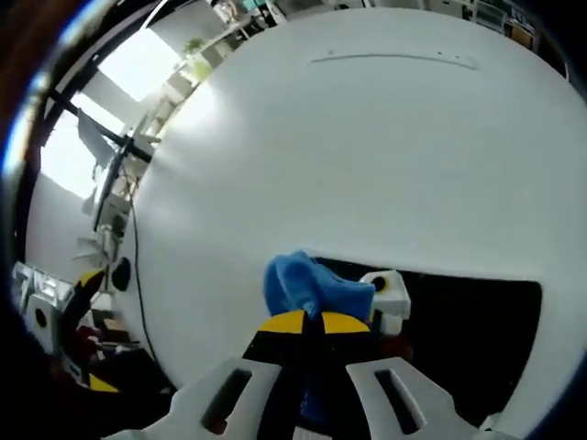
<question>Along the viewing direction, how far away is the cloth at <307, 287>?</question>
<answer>11 cm</answer>
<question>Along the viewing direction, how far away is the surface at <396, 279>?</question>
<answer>12 cm</answer>
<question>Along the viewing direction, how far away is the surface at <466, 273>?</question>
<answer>10 cm</answer>
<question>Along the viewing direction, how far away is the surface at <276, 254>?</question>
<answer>17 cm</answer>
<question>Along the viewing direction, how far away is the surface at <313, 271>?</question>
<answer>12 cm</answer>
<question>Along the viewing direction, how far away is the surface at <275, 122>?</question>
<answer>23 cm</answer>
